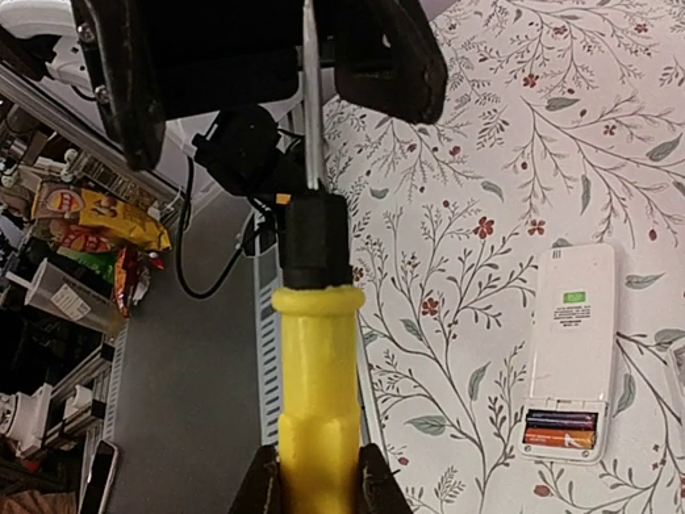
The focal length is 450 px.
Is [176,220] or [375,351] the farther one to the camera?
[176,220]

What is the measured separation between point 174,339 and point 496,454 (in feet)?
1.530

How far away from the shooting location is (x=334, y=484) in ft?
0.268

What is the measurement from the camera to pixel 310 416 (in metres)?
0.082

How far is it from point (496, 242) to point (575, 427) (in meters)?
0.159

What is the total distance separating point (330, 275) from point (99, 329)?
2.535 feet

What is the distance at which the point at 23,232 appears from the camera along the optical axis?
9.114 feet

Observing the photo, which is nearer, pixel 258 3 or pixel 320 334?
pixel 320 334

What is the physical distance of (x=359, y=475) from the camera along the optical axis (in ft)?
0.271

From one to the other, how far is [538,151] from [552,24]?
0.569 ft

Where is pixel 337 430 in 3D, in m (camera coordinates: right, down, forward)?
(-0.001, 0.033, 0.082)

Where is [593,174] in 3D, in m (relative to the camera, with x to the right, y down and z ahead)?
(0.192, -0.060, 0.302)

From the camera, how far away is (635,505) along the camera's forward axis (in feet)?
0.617

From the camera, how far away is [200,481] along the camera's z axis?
0.416 m

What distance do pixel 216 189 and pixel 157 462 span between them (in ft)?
1.453

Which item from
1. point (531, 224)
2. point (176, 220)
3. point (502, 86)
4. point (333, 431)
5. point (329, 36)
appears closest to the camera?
point (333, 431)

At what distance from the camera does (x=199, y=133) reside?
0.425m

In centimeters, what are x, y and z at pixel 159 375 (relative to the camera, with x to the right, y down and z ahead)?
(-24.9, 16.5, 56.9)

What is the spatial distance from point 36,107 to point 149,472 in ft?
1.902

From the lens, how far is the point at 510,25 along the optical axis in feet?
1.436

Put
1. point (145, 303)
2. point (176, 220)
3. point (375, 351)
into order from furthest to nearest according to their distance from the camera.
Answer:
1. point (176, 220)
2. point (145, 303)
3. point (375, 351)

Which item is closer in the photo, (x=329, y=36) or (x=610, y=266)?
(x=329, y=36)

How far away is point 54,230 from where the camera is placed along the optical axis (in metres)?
0.665
